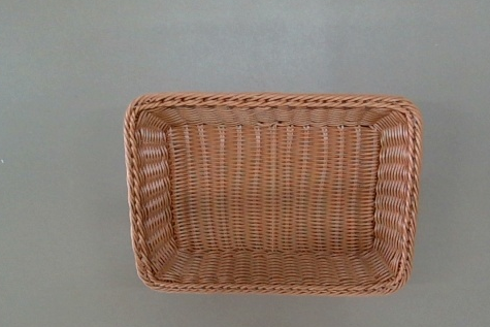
[request] Does the brown basket at (262, 191) fit in 0.1 metres of space side to side?
[reply] no
[request] Tell me how long the brown basket at (262, 191) is, end to end. Give it in meters.
[reply] 0.340
[request] I want to know how far the brown basket at (262, 191) is from the camera. Give it in meters.
[reply] 0.531
